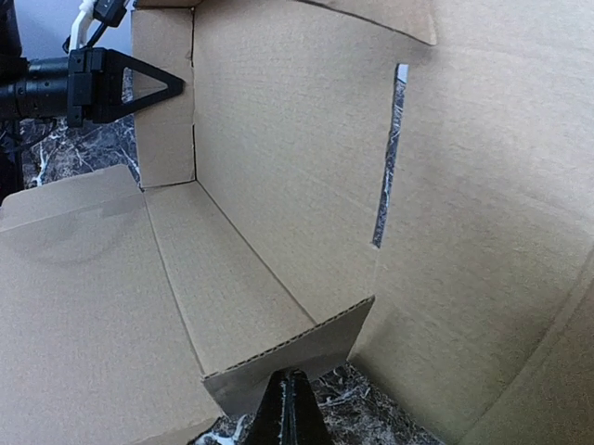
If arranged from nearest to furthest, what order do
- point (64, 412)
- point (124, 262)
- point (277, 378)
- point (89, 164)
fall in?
point (277, 378) → point (64, 412) → point (124, 262) → point (89, 164)

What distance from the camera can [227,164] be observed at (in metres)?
0.238

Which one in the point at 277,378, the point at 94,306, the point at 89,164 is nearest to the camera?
the point at 277,378

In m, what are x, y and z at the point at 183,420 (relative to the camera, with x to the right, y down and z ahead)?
(-0.047, 0.088, 0.118)

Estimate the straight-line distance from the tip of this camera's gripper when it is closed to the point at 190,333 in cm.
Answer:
8.8

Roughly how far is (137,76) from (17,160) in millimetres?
378

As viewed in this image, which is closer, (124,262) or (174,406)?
(174,406)

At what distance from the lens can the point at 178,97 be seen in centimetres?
27.4

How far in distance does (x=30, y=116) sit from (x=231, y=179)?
0.202 metres

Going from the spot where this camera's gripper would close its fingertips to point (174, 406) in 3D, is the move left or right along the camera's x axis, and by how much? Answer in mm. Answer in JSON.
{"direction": "left", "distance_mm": 53}

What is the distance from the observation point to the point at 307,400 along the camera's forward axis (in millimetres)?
74

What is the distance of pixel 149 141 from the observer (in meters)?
0.281

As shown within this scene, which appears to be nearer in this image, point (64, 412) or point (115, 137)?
point (64, 412)

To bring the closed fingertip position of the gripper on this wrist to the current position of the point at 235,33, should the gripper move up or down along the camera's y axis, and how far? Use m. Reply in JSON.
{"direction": "up", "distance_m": 0.178}

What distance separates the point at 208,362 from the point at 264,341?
0.108ft

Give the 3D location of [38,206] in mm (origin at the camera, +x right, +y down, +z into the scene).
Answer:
(-252, -17, 252)

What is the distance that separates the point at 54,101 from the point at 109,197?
0.109 metres

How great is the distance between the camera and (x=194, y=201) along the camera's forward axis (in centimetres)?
28.5

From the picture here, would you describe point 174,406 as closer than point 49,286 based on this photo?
Yes

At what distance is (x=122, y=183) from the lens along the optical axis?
1.003 ft

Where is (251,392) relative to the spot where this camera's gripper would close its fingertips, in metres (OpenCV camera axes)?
(-0.013, 0.004, 0.001)

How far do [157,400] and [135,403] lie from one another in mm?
11

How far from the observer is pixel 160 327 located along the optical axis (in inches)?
6.39

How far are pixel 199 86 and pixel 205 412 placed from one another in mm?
255

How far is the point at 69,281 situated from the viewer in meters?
0.180

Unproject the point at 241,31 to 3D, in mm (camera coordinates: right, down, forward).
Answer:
(-30, -122, 175)

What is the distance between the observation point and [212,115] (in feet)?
0.806
